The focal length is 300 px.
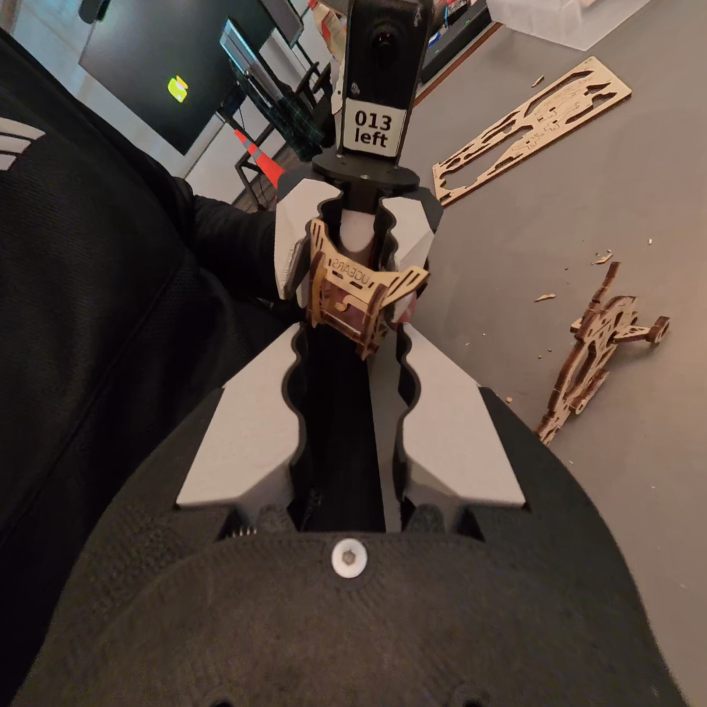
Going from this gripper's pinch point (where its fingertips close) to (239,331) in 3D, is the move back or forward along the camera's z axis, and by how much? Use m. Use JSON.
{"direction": "forward", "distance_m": 0.098}

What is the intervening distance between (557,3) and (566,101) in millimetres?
88

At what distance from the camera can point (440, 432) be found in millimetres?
77

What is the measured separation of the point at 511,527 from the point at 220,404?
76mm

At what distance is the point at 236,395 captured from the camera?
88mm

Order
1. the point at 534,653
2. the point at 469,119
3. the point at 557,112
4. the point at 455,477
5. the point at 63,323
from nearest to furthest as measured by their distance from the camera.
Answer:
the point at 534,653, the point at 455,477, the point at 63,323, the point at 557,112, the point at 469,119

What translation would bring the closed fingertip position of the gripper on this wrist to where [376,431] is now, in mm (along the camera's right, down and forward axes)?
(19, 80, 95)

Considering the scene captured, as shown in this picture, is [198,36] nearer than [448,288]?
No

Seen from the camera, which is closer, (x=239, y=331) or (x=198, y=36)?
(x=239, y=331)

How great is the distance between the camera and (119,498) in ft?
0.203

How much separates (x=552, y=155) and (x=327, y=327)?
27.4 centimetres

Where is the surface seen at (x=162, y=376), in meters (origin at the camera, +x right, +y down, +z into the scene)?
(-0.127, 0.016, 0.198)

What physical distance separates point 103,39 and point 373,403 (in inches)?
163.94

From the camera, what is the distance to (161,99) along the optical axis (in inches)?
112.76

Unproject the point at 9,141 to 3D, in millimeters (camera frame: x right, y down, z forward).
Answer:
(-195, -120, 168)

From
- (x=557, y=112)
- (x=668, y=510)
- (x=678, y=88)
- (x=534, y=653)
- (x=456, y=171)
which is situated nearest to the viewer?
(x=534, y=653)

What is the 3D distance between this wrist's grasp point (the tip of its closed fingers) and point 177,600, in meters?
0.123

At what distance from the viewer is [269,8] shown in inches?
80.03

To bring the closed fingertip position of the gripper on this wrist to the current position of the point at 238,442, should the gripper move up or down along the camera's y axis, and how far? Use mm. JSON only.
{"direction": "down", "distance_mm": 37}

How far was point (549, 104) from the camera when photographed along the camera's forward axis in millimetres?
291

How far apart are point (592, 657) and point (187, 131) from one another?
13.927 ft

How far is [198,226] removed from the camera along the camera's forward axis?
33.0 cm

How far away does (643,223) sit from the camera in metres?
0.191

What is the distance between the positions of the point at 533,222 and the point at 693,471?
0.197 m

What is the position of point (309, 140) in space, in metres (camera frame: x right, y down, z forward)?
(-0.268, -1.308, 1.819)

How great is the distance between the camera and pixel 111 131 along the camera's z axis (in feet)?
0.831

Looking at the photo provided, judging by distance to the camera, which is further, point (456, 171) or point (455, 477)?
point (456, 171)
